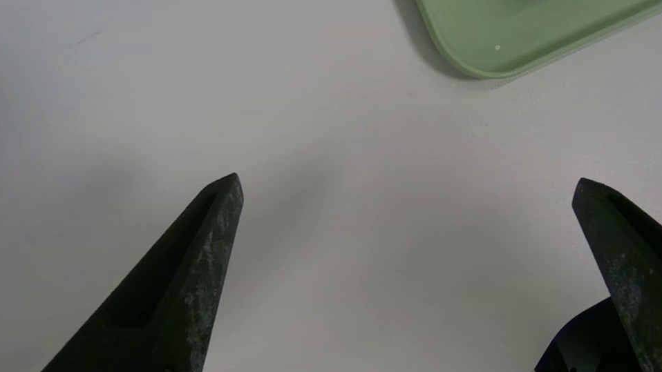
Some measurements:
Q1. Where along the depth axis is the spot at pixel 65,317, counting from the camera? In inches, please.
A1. Approximately 8.6 in

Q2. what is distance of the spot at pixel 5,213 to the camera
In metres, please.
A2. Approximately 0.215 m

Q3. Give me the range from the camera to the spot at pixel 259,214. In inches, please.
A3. Approximately 8.8 in

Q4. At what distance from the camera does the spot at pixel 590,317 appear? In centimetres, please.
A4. Approximately 35.7 cm

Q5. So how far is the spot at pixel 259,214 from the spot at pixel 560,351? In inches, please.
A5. Approximately 11.6 in

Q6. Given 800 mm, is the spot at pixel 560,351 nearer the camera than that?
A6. Yes

